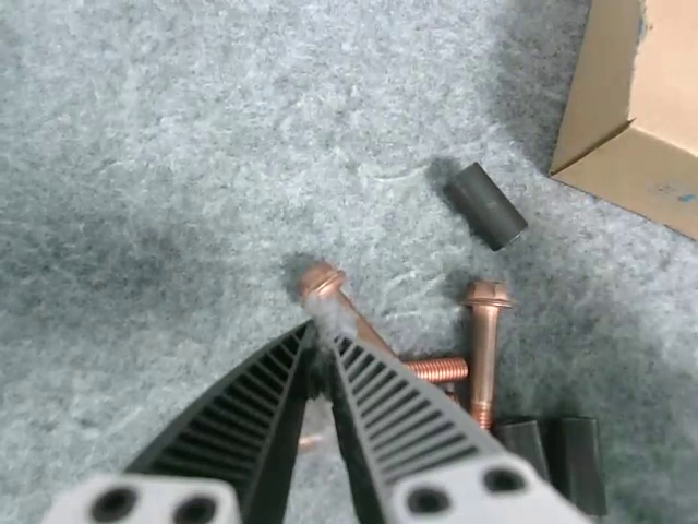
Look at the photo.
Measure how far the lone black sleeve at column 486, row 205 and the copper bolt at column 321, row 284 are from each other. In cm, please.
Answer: 7.2 centimeters
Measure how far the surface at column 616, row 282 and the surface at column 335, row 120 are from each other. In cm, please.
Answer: 13.6 centimeters
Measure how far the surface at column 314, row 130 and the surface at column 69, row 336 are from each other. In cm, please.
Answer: 11.9 centimeters
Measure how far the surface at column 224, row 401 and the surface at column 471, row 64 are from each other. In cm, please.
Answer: 18.6 centimeters
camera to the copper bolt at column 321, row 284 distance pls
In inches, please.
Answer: 7.0 inches
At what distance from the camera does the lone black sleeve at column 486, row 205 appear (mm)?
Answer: 192 millimeters
